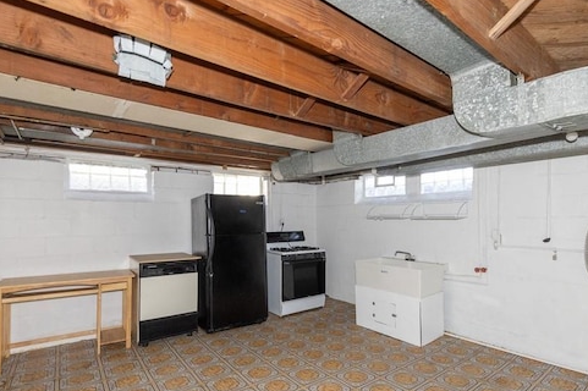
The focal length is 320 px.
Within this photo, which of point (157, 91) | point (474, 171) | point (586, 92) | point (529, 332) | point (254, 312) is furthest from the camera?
point (254, 312)

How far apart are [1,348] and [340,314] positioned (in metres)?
3.64

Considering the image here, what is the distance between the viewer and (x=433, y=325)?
3447 mm

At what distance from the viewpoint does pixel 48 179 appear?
3953 mm

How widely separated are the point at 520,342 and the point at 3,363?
5.17 meters

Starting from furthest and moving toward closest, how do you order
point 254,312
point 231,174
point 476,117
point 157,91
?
point 231,174, point 254,312, point 157,91, point 476,117

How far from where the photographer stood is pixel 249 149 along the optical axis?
12.6 feet

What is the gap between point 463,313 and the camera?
3482 mm

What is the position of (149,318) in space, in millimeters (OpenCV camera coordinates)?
(-1579, 1378, 3694)

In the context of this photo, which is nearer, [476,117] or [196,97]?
[476,117]

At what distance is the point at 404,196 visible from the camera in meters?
4.41

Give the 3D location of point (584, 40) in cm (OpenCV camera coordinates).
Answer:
(151, -80, 159)

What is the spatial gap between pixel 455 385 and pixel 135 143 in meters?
3.73

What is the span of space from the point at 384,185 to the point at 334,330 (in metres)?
2.20

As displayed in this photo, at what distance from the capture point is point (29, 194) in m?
3.86

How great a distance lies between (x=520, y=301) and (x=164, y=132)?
390 cm

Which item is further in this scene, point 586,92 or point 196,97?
point 196,97

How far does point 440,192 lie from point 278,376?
285 centimetres

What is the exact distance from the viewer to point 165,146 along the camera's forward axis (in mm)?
3625

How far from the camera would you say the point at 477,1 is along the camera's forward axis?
1.18m

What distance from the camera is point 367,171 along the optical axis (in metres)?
4.32

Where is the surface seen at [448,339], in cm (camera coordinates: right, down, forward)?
(178, 166, 345)

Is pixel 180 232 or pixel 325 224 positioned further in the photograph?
pixel 325 224
